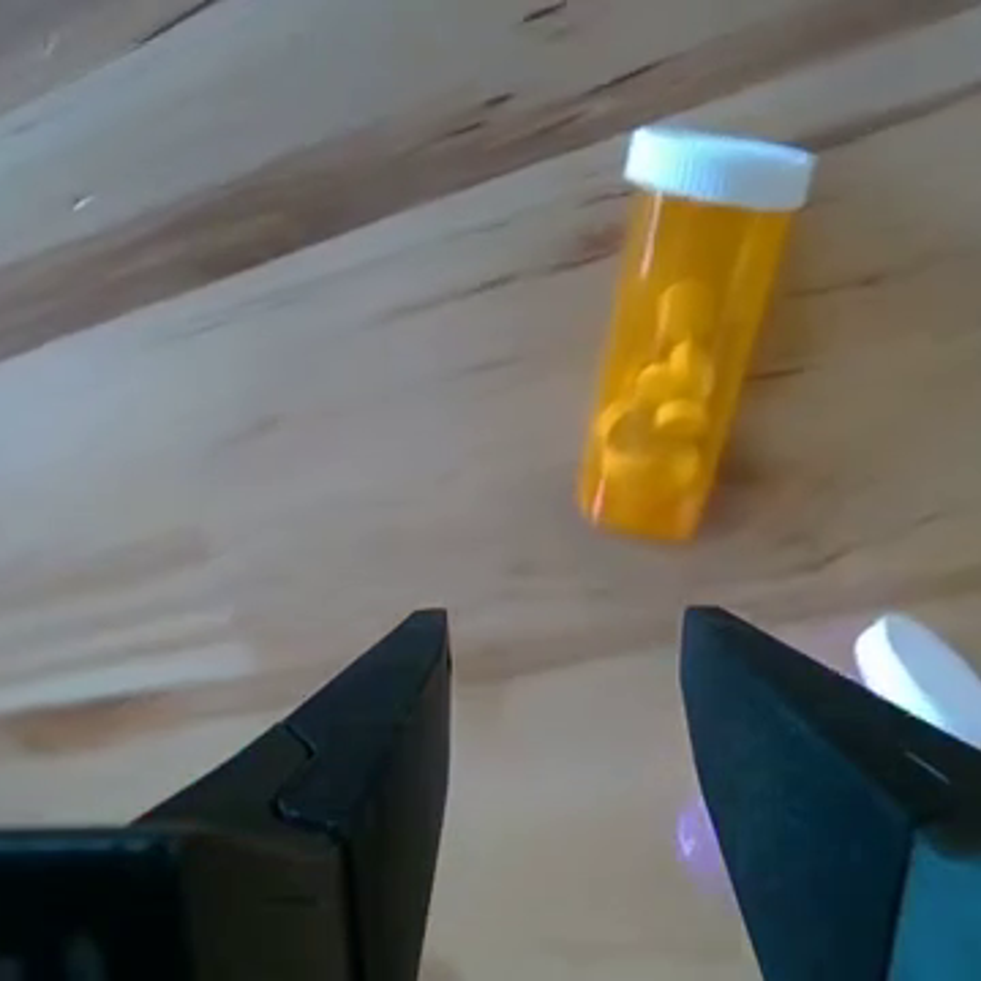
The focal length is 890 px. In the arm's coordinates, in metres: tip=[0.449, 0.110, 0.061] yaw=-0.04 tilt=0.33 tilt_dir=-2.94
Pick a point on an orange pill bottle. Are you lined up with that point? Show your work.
Orange pill bottle: pixel (679, 369)
Where the gripper would land: (651, 484)
Offset right in the image ≈ 0.003 m
Offset up in the image ≈ 0.021 m
Image right, in the arm's axes = (cos(yaw), sin(yaw)) = (cos(-0.04), sin(-0.04)) = (0.999, -0.040)
Image up, in the arm's axes = (-sin(yaw), cos(yaw)) = (0.040, 0.999)
Move = offset right × image right + offset up × image up = 0.003 × (0.999, -0.040) + 0.021 × (0.040, 0.999) = (0.004, 0.021) m
New position = tip + move = (0.449, 0.110) + (0.004, 0.021) = (0.453, 0.131) m
Length of the move = √(0.004² + 0.021²) = 0.021 m
Lined up (within 0.02 m)? 0.021 ≥ 0.02, so no
